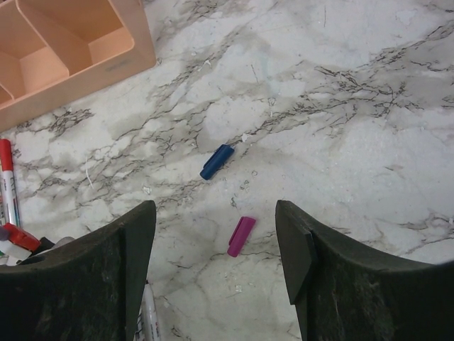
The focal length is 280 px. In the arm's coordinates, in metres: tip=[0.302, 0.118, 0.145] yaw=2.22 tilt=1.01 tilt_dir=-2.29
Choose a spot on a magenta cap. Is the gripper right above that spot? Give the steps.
Magenta cap: at (246, 223)
Spot straight below the gripper: (260, 203)
Gap right in the image ~ -0.013 m
Gap up in the image ~ -0.018 m
Image right, in the arm's axes = (cos(yaw), sin(yaw)) = (cos(2.22), sin(2.22)) = (-0.605, 0.797)
Image up, in the arm's axes = (-sin(yaw), cos(yaw)) = (-0.797, -0.605)
Move = gap right * image right + gap up * image up = -0.013 * (-0.605, 0.797) + (-0.018) * (-0.797, -0.605) = (0.022, 0.001) m
New position = tip + move = (0.302, 0.118) + (0.022, 0.001) = (0.324, 0.119) m
Distance to move = sqrt(0.022**2 + 0.001**2) = 0.022 m
Lined up (within 0.02 m)? 0.022 >= 0.02, so no
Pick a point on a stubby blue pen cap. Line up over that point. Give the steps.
Stubby blue pen cap: at (224, 152)
Spot straight below the gripper: (260, 203)
Gap right in the image ~ -0.033 m
Gap up in the image ~ 0.050 m
Image right, in the arm's axes = (cos(yaw), sin(yaw)) = (cos(2.22), sin(2.22)) = (-0.605, 0.797)
Image up, in the arm's axes = (-sin(yaw), cos(yaw)) = (-0.797, -0.605)
Move = gap right * image right + gap up * image up = -0.033 * (-0.605, 0.797) + 0.050 * (-0.797, -0.605) = (-0.020, -0.057) m
New position = tip + move = (0.302, 0.118) + (-0.020, -0.057) = (0.282, 0.061) m
Distance to move = sqrt((-0.020)**2 + (-0.057)**2) = 0.060 m
Already lined up (within 0.02 m)? 0.060 >= 0.02, so no
